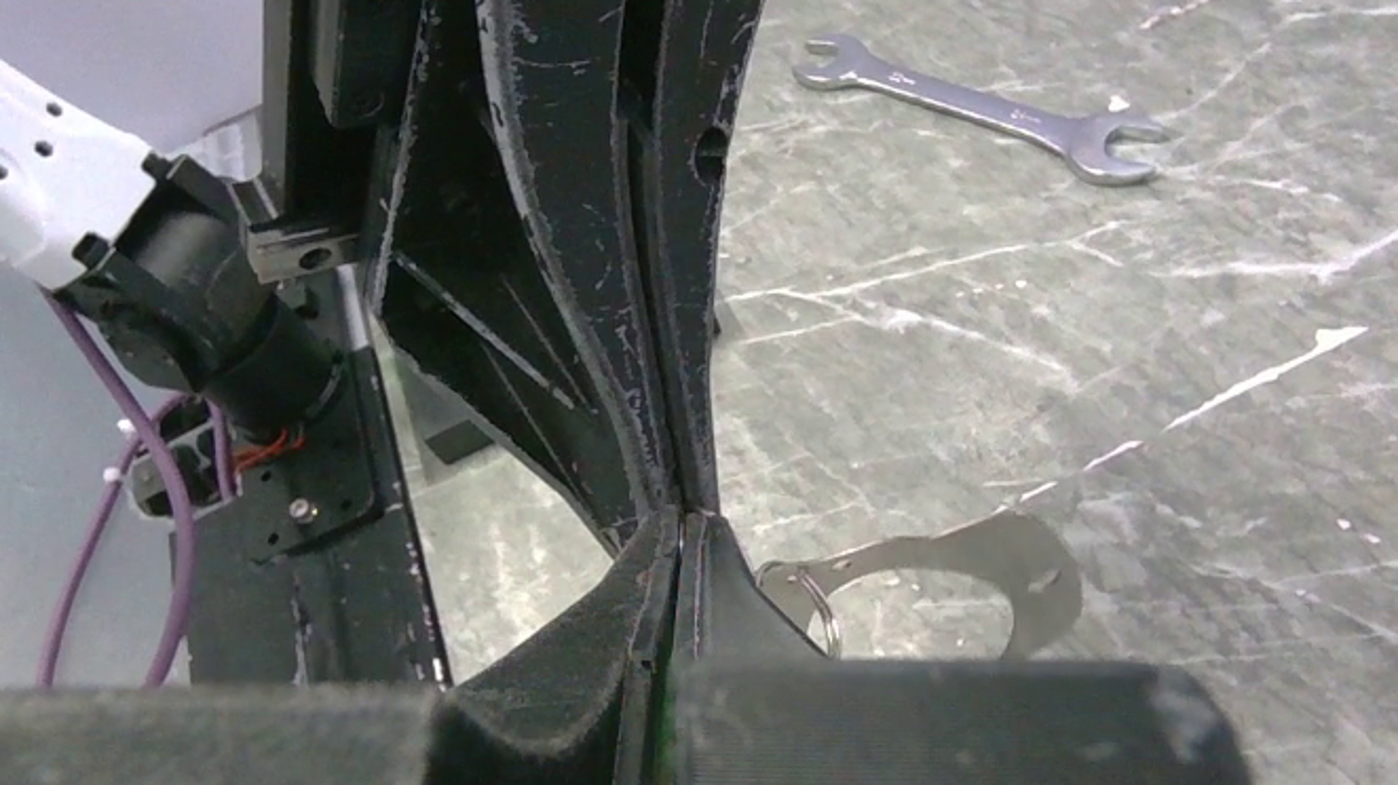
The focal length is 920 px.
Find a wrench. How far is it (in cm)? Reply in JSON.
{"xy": [1080, 138], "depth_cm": 48.5}
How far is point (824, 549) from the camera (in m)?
0.400
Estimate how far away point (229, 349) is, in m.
0.417
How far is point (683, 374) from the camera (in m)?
0.157
